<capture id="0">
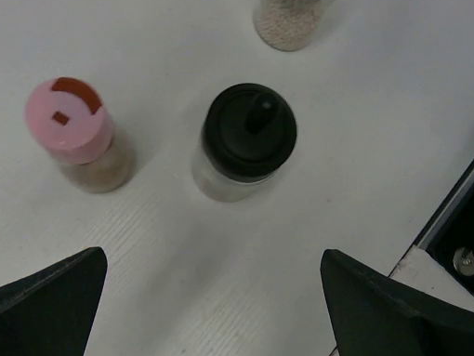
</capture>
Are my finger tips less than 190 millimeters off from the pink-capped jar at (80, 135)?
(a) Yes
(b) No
a
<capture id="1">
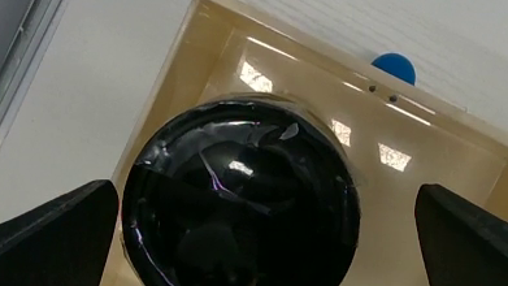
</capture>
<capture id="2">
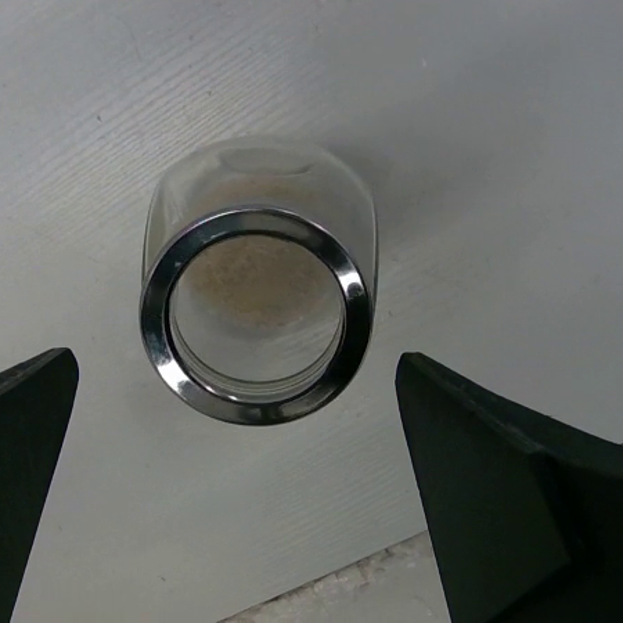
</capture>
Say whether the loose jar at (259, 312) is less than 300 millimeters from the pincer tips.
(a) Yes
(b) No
a
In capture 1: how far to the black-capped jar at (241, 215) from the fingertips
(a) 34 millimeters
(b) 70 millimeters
a
